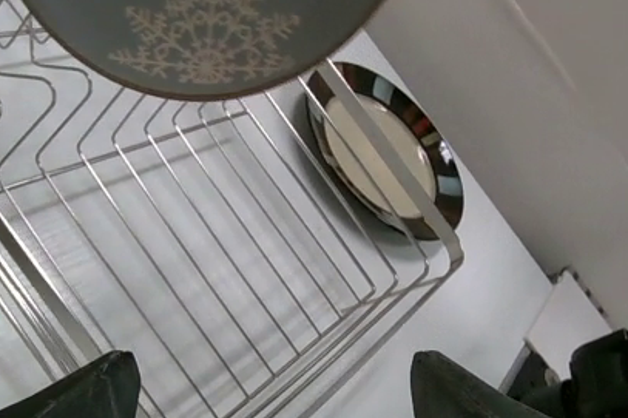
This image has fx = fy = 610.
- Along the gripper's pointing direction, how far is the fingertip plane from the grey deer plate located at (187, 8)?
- Around 7.3 in.
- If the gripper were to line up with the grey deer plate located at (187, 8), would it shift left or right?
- Left.
